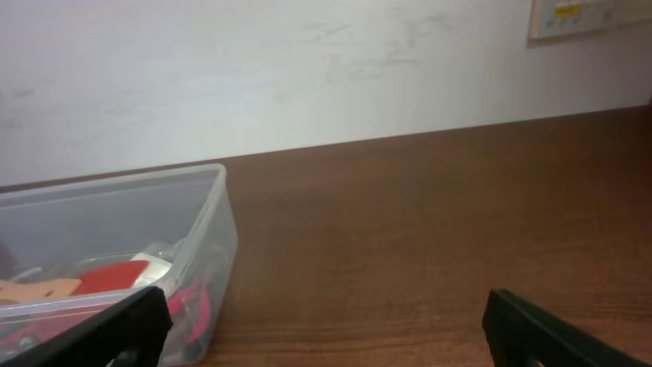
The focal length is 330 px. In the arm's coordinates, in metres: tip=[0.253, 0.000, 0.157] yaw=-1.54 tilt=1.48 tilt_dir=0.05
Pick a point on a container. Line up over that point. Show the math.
Container: at (85, 225)
Going straight down, the gripper lands: below the picture
Gap right in the picture ≈ -0.305 m
Gap up in the picture ≈ 0.245 m
Picture right, in the arm's axes = (cos(yaw), sin(yaw)) = (cos(-1.54), sin(-1.54)) = (0.031, -1.000)
Picture up, in the arm's axes = (-sin(yaw), cos(yaw)) = (1.000, 0.031)
Move = gap right * picture right + gap up * picture up = -0.305 * (0.031, -1.000) + 0.245 * (1.000, 0.031) = (0.236, 0.313) m
Goal = tip + move = (0.253, 0.000) + (0.236, 0.313) = (0.489, 0.313) m
Length of the move = sqrt(0.236^2 + 0.313^2) = 0.392 m
Already lined up (within 0.02 m)? 0.392 >= 0.02, so no
